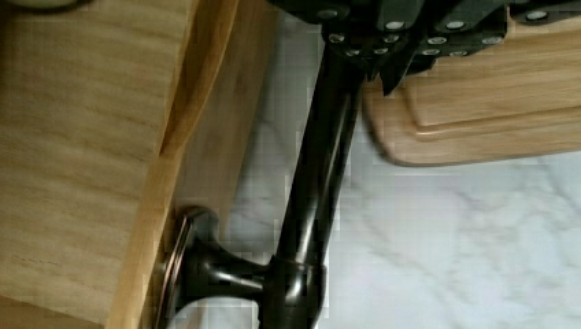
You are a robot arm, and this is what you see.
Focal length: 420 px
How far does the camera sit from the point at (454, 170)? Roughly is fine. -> Approx. 27 cm.
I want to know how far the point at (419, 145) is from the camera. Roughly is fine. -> Approx. 25 cm.
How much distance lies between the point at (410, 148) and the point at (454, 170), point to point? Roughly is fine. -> Approx. 4 cm.
